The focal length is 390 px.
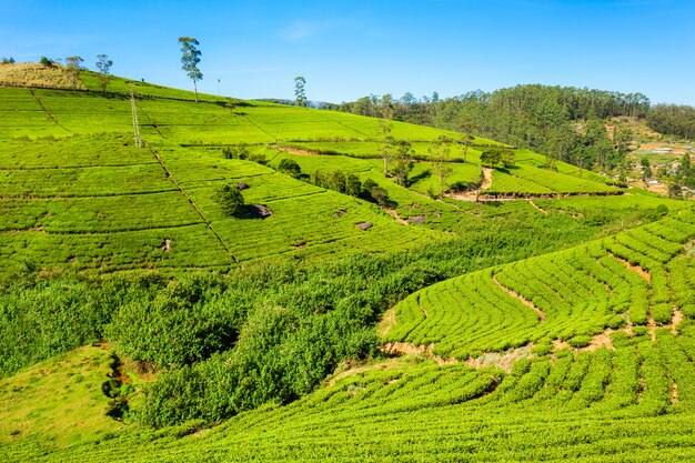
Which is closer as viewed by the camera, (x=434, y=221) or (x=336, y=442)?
(x=336, y=442)

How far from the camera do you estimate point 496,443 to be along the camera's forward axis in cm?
1744

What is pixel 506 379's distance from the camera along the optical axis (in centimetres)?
2427

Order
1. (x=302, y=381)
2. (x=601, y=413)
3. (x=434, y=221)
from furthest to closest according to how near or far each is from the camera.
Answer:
(x=434, y=221) → (x=302, y=381) → (x=601, y=413)

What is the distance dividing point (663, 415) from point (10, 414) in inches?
1758

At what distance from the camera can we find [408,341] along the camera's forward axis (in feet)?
115

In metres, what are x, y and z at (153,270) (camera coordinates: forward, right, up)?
(52.16, -26.22, -5.26)

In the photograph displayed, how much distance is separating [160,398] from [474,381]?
22944mm

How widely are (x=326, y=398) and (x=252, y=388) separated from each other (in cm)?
595

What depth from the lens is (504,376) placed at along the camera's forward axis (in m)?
25.0

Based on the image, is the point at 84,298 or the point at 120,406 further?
the point at 84,298

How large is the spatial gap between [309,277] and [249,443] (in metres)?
31.4

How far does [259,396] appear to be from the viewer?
94.4 ft

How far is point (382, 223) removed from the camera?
2734 inches

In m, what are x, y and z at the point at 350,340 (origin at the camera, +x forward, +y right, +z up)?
(35.06, 0.25, -9.90)

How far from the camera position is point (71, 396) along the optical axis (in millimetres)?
33156

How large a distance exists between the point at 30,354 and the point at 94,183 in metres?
37.2

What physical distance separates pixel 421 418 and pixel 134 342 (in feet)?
95.4

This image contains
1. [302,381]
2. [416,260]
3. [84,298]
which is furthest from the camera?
[416,260]

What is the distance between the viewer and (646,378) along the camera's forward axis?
69.1 ft

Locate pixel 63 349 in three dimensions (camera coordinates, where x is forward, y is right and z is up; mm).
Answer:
(39594, -29149, -12093)

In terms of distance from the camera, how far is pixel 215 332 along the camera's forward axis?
1531 inches
